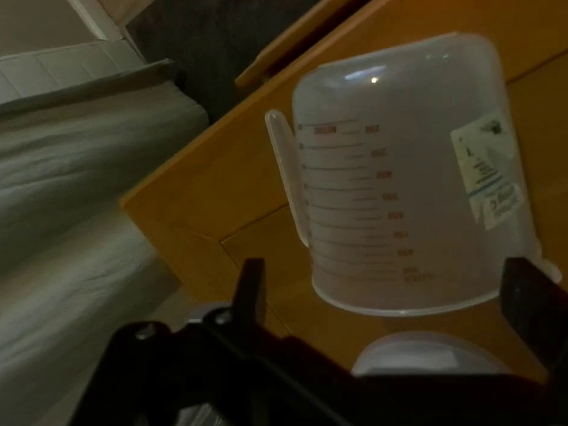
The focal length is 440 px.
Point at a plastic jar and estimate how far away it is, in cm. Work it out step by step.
Location: (407, 240)
Opposite edges: (371, 52), (445, 312)
Span in the image = √((445 − 371)² + (312 − 52)²) = 270 px
True span ≈ 12.8 cm
Depth = focal length × true span ÷ span in the image = 440 × 12.8 ÷ 270 = 20.9 cm
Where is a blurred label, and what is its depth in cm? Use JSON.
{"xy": [488, 170], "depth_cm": 20.2}
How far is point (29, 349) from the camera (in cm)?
69.8
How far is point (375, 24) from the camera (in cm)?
27.6
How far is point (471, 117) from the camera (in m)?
0.196
